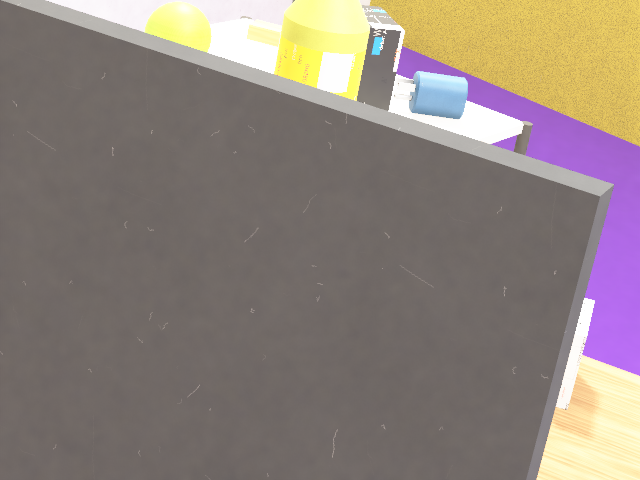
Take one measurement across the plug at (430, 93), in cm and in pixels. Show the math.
Actual span: about 5.9 cm
Opposite edges: (397, 89), (466, 99)
Apparent span = sqrt((466 - 397)^2 + (99 - 89)^2) = 70 px
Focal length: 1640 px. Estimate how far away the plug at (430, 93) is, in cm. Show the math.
Depth = focal length * actual span / apparent span = 1640 * 5.9 / 70 = 138.2 cm
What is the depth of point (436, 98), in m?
1.379
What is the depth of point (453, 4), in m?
5.420
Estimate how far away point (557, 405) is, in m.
1.420
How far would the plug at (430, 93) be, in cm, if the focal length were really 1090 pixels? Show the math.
Depth = focal length * actual span / apparent span = 1090 * 5.9 / 70 = 91.9 cm
